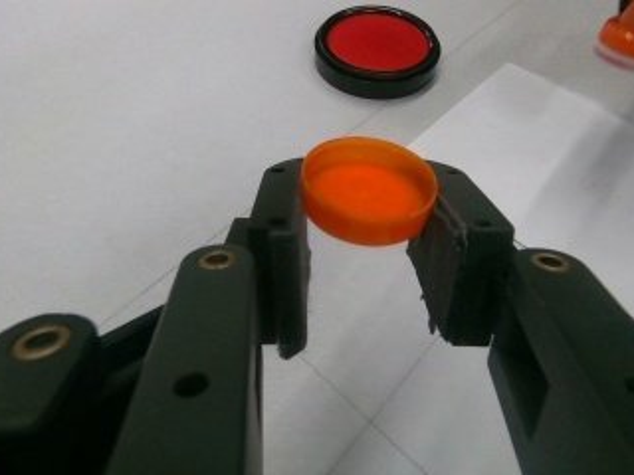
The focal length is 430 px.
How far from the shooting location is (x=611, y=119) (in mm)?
221

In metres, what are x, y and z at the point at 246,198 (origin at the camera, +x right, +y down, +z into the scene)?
(-0.031, -0.017, 0.189)

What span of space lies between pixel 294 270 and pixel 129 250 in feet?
0.379

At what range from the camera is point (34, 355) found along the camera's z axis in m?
0.059

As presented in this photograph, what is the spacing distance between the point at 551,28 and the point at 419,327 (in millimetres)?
228

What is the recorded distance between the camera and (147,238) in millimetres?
178

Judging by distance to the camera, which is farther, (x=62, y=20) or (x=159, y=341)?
(x=62, y=20)

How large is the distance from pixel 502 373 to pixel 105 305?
139 mm

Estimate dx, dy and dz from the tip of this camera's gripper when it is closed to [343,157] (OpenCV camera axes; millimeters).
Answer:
(-1, -16, 3)

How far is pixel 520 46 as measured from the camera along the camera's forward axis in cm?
25.5

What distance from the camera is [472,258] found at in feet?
0.272

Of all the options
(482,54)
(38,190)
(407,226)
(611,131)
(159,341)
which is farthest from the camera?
(482,54)

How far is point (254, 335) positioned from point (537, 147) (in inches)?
7.65

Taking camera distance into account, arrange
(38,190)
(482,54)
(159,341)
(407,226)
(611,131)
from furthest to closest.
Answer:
(482,54) → (611,131) → (38,190) → (407,226) → (159,341)

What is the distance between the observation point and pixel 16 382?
55 millimetres

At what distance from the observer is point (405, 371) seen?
149 millimetres

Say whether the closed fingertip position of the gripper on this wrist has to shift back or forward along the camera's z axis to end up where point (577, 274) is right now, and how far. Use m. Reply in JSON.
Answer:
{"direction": "back", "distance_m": 0.034}

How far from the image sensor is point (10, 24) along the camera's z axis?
0.258m

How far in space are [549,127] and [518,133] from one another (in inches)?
0.73

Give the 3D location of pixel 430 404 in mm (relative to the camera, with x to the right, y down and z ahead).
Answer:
(38, 56, 143)

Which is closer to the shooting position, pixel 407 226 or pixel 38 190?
pixel 407 226

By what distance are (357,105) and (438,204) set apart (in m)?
0.142

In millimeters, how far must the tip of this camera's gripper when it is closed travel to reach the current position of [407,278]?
71

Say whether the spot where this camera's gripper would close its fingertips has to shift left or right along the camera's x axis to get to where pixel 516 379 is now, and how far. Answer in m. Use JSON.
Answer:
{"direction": "right", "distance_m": 0.028}

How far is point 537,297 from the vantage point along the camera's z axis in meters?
0.068

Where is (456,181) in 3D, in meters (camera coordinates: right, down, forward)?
(0.033, -0.013, 0.102)

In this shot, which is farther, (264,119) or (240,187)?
(264,119)
